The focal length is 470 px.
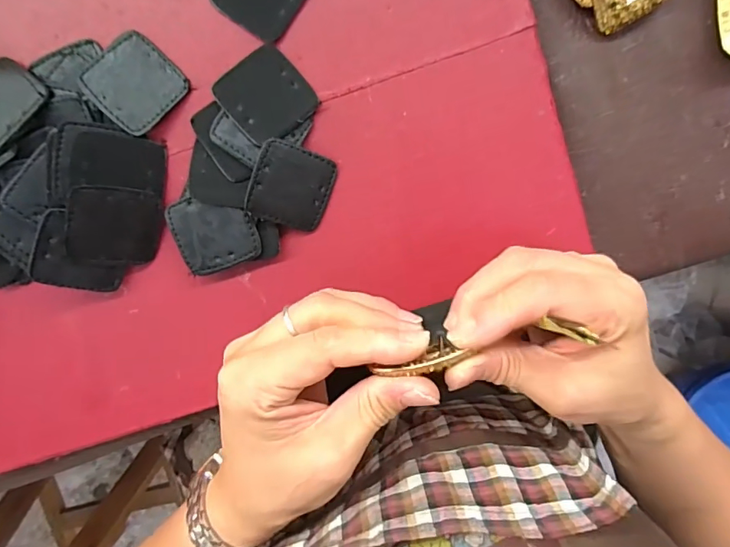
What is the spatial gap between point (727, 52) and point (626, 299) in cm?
18.2

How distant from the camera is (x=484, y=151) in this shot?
259 millimetres

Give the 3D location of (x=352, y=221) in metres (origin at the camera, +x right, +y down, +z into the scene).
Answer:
(-0.007, -0.031, 0.267)

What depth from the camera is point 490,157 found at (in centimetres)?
25.9

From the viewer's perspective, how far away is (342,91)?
0.828ft

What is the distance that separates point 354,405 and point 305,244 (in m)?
0.104

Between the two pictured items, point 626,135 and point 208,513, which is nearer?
point 208,513

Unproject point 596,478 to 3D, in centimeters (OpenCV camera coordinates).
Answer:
(10.5, 9.2, 21.5)

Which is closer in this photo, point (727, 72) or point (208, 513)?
point (208, 513)

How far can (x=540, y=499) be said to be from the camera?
0.682ft

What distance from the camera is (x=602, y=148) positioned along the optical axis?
26.9cm

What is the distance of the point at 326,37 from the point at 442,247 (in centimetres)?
13.3

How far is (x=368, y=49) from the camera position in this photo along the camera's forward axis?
0.248m

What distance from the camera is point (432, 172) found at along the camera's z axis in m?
0.260

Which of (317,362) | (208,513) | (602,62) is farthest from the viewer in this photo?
(602,62)

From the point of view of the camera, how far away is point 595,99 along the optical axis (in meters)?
0.263

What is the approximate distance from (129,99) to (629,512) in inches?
12.05

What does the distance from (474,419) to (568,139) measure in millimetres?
172

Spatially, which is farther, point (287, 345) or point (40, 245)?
point (40, 245)

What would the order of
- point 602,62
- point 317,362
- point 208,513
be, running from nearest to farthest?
point 317,362
point 208,513
point 602,62

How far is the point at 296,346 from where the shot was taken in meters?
0.189

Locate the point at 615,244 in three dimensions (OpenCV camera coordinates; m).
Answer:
(0.154, -0.019, 0.281)

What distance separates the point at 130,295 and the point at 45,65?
13.2 centimetres
